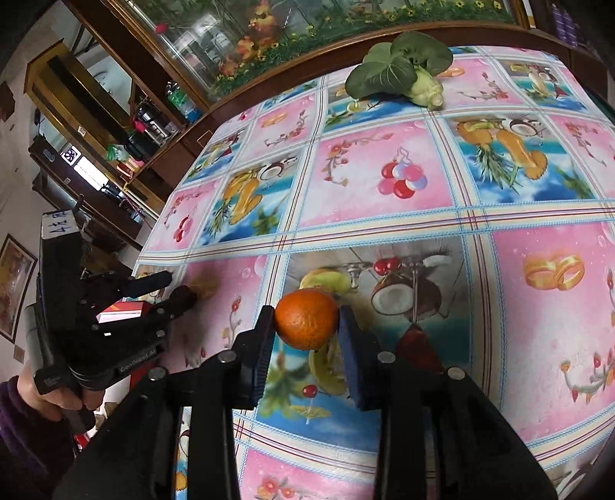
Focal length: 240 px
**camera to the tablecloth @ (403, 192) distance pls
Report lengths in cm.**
16.4

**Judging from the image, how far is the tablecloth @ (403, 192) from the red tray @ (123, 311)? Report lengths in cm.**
35.2

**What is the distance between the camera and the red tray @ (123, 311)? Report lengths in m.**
0.243

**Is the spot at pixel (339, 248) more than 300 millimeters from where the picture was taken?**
No.

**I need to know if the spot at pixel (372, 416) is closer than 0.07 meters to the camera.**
No.

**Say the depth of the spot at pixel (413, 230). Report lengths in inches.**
5.7

